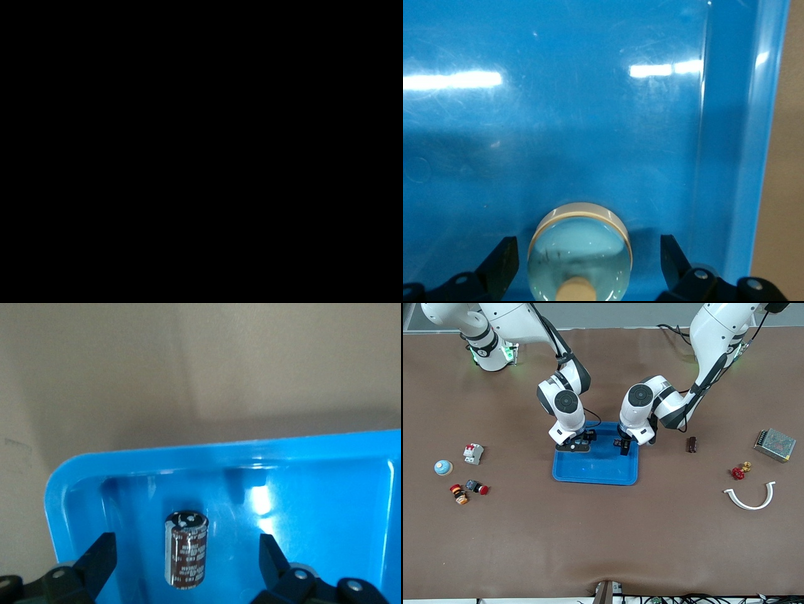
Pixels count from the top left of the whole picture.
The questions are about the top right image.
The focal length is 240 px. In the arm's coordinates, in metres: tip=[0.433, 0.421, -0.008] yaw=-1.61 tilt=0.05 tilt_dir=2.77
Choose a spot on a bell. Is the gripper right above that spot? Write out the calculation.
Bell: pixel (580, 257)
Spot straight below the gripper: (588, 239)
Error right in the image: about -0.002 m
Error up in the image: about 0.011 m (measured parallel to the ground, though from here the point appears below the landing spot)
Image right, in the arm's axes = (cos(yaw), sin(yaw)) = (cos(-1.61), sin(-1.61)) = (-0.039, -0.999)
Image up, in the arm's axes = (-sin(yaw), cos(yaw)) = (0.999, -0.039)
Move = error right * image right + error up * image up = -0.002 * (-0.039, -0.999) + 0.011 * (0.999, -0.039) = (0.011, 0.002) m
Goal = tip + move = (0.433, 0.421) + (0.011, 0.002) = (0.444, 0.423) m
Distance to move = sqrt(0.011^2 + 0.002^2) = 0.011 m
Lined up (within 0.02 m)? 0.011 < 0.02, so yes
